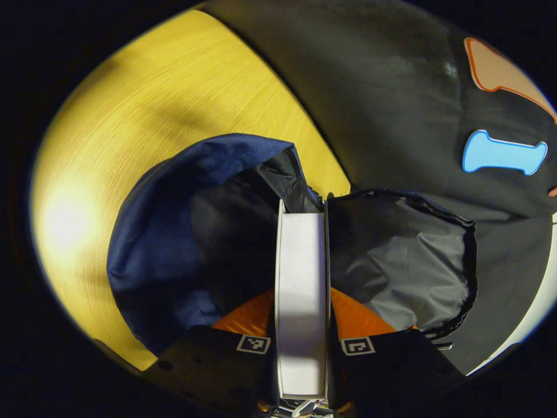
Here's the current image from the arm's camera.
Along the camera's viewing axis, the point at (165, 148) is 145 millimeters out.
Along the camera's viewing axis, the point at (308, 263) is 121 millimeters out.
Along the camera's viewing axis, the point at (344, 76) is 216 millimeters out.
Along the camera's viewing axis, the point at (334, 169) is 466 millimeters out.
